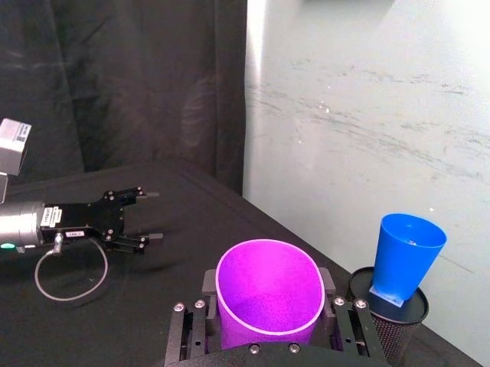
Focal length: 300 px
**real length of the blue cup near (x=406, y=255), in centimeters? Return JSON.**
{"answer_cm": 9.7}

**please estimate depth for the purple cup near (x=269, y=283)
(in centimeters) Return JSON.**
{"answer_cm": 16.8}

